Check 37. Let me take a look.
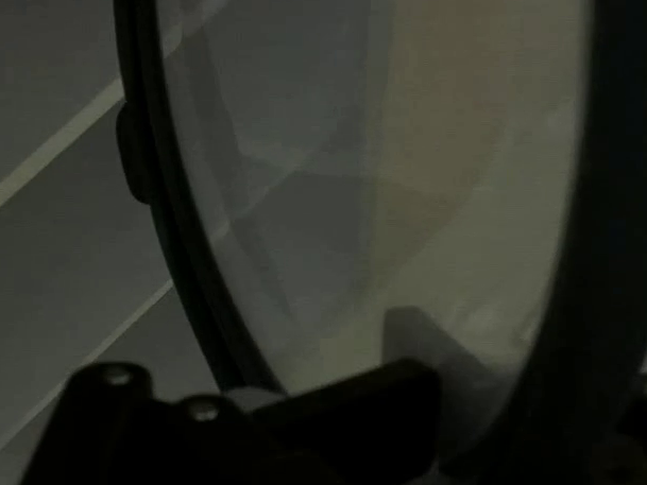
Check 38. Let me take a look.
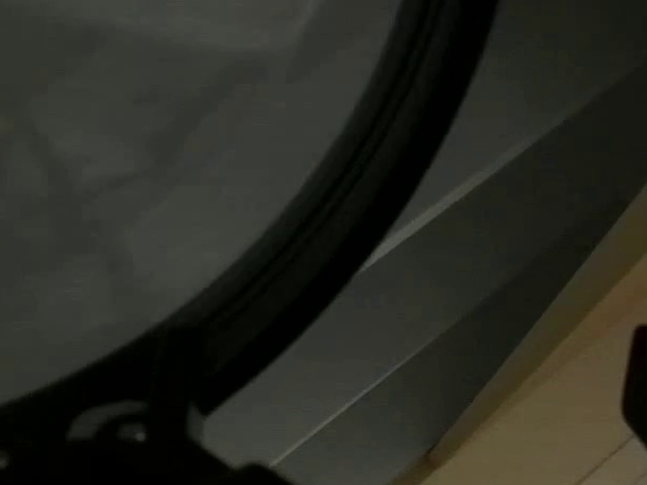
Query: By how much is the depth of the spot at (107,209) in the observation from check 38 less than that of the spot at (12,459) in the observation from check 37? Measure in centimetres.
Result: 28.7 centimeters
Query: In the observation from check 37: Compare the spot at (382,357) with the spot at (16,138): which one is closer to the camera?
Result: the spot at (382,357)
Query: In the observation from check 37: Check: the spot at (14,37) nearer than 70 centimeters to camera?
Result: yes
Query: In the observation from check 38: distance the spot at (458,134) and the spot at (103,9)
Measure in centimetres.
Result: 17.7 centimeters
